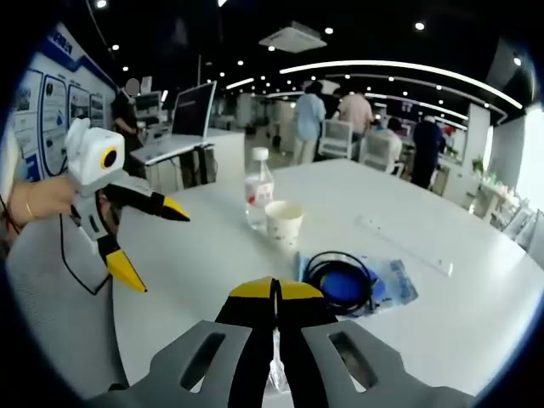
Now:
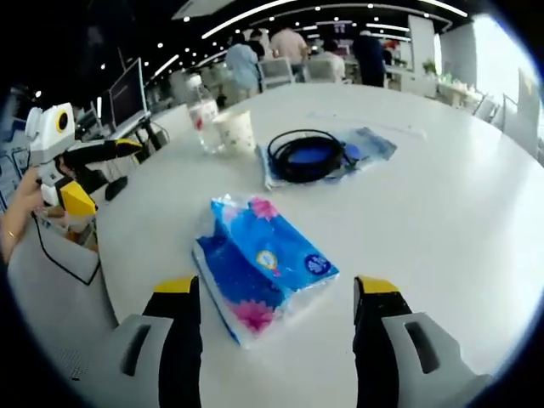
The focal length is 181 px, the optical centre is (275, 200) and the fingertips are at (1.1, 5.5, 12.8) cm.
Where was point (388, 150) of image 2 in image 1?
[410, 295]
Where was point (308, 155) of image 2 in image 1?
[339, 284]
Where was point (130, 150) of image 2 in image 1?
[176, 216]
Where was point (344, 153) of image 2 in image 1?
[371, 297]
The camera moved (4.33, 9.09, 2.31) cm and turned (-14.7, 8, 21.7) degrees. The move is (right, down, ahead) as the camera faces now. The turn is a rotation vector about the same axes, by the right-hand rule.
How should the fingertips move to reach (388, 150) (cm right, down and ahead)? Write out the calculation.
In image 1: (410, 295)
Lens distortion: too large to triangulate
Depth ≈ 23.1 cm
Right of the camera ≈ 17.5 cm
Down from the camera ≈ -7.8 cm
Offset = (right, down, depth) − fingertips = (17.5, -7.8, 23.1) − (1.1, 5.5, 12.8) = (16.4, -13.3, 10.3) cm
Between the fingers? no
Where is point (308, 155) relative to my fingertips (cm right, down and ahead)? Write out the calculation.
In image 1: (339, 284)
Lens distortion: too large to triangulate
Depth ≈ 26.0 cm
Right of the camera ≈ 4.8 cm
Down from the camera ≈ -6.8 cm
Offset = (right, down, depth) − fingertips = (4.8, -6.8, 26.0) − (1.1, 5.5, 12.8) = (3.7, -12.3, 13.2) cm
Between the fingers? no
